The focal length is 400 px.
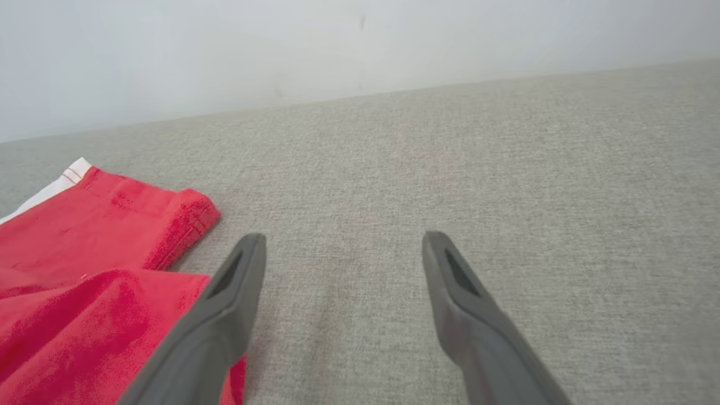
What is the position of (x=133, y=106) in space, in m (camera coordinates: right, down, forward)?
(-0.284, -0.120, 0.489)

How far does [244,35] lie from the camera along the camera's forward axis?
410 millimetres

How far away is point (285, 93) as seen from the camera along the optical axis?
0.458m

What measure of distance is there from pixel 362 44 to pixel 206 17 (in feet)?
0.530

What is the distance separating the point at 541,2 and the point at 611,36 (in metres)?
0.079

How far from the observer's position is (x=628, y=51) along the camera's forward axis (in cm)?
37.9

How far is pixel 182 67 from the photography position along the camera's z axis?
1.458 ft

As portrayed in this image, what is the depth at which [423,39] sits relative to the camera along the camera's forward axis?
395 mm

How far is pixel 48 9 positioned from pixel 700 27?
650 millimetres

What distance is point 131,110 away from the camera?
0.495m

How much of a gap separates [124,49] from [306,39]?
0.689 ft

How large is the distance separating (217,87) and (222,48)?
0.052m

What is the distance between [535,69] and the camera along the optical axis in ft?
1.327

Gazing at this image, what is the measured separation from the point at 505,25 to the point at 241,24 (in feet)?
0.859

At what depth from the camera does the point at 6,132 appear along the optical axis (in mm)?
538

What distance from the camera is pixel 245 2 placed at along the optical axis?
1.265 ft

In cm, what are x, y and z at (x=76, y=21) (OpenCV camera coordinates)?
(-30.7, -19.6, 41.6)

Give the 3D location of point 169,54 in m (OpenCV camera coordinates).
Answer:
(-0.212, -0.164, 0.434)
